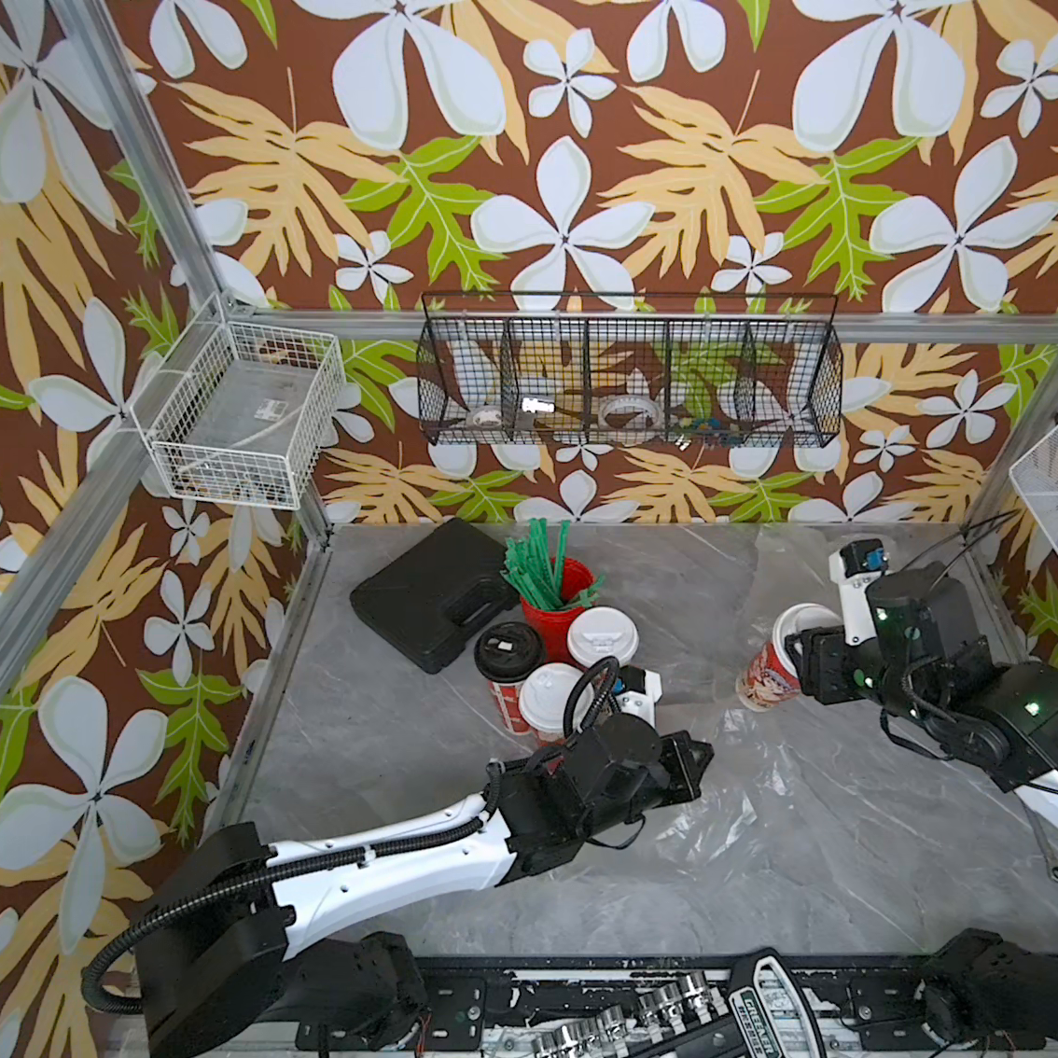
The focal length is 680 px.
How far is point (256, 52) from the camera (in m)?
0.721
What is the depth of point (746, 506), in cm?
124.3
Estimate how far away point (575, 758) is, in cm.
58.5
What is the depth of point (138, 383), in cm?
79.2
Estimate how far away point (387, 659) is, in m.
1.055
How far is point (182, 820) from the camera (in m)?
0.874
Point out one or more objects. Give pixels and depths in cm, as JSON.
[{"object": "black wire basket", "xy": [540, 368], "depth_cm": 101.1}, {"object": "black mounting rail", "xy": [457, 1005], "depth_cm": 75.9}, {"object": "socket wrench set tray", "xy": [686, 1050], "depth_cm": 72.8}, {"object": "black plastic case", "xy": [437, 592], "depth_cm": 107.3}, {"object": "red straw holder cup", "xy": [548, 629], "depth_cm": 87.8}, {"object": "green wrapped straws bundle", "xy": [535, 562], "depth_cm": 96.2}]
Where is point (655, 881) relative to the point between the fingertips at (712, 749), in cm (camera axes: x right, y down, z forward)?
-6.5, 14.2, -1.3
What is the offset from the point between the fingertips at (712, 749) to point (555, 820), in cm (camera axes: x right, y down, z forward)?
-16.1, 2.2, -17.5
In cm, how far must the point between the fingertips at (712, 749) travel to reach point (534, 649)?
24.9
